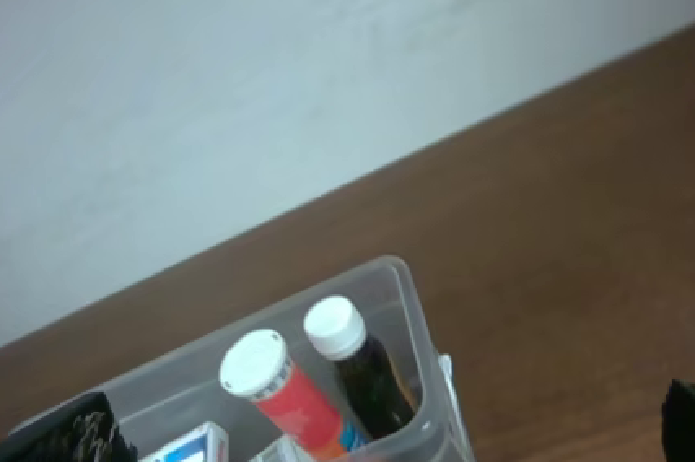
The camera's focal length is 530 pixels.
- Euclidean distance to the container at (168,397) from fingertips: 33.2cm.
